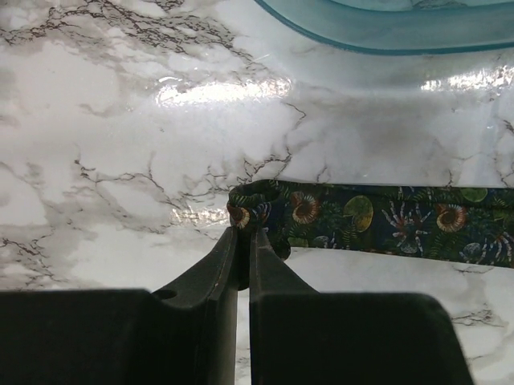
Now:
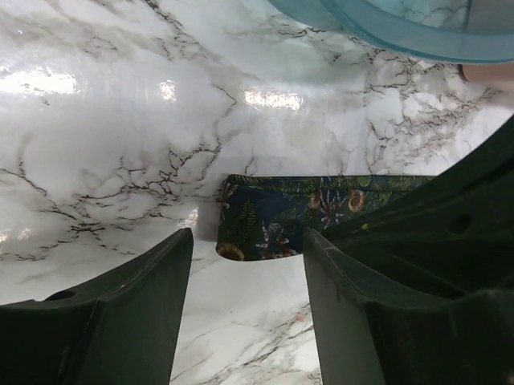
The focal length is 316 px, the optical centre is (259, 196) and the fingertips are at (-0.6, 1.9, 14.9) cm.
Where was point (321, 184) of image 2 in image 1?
[400, 195]
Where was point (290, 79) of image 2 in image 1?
[370, 85]
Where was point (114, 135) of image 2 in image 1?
[203, 149]
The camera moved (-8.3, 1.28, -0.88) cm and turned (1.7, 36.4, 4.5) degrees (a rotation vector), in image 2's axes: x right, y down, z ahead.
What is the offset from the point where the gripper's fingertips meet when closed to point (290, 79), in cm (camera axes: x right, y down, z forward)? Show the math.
Same point in image 1: (370, 85)
Lens distortion: small
With the camera's turn undone = (370, 85) rotated by (-1.7, -36.4, -4.5) degrees = (153, 96)
Disparity in x = 153 − 290 = -137 px
Pixels from centre = 153 − 259 = -106 px
Depth = (focal length × move right − pixels from centre × move ahead) / disparity = (316 × (-8.3) − (-106) × (-0.88)) / (-137) = (-2622.8 − 93.28) / (-137) = -2716.08 / (-137) = 19.8 cm
Right of the camera = (x − centre x) × depth / focal length = (290 − 259) × 19.8 / 316 = 1.9 cm
Down from the camera = (y − centre y) × depth / focal length = (79 − 196) × 19.8 / 316 = -7.3 cm
Offset = (right, down, depth) − fingertips = (1.9, -7.3, 19.8) − (-0.6, 1.9, 14.9) = (2.5, -9.2, 4.9) cm
Between the fingers? no
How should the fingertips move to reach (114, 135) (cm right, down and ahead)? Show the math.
Same point in image 1: (203, 149)
Lens distortion: small
With the camera's turn undone = (203, 149) rotated by (-1.7, -36.4, -4.5) degrees = (-78, 158)
Disparity in x = -78 − 114 = -192 px
Pixels from centre = -78 − 259 = -337 px
Depth = (focal length × move right − pixels from centre × move ahead) / disparity = (316 × (-8.3) − (-337) × (-0.88)) / (-192) = (-2622.8 − 296.56) / (-192) = -2919.36 / (-192) = 15.2 cm
Right of the camera = (x − centre x) × depth / focal length = (114 − 259) × 15.2 / 316 = -7.0 cm
Down from the camera = (y − centre y) × depth / focal length = (135 − 196) × 15.2 / 316 = -2.9 cm
Offset = (right, down, depth) − fingertips = (-7.0, -2.9, 15.2) − (-0.6, 1.9, 14.9) = (-6.4, -4.8, 0.3) cm
Between the fingers? no
